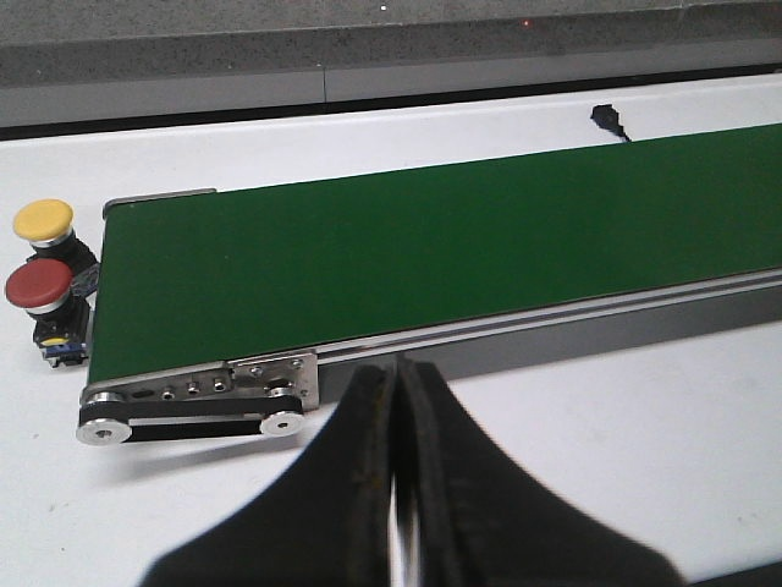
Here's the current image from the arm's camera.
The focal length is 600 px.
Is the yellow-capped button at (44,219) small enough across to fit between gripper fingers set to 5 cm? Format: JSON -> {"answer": true}
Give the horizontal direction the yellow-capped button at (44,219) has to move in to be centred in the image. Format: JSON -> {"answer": "right"}
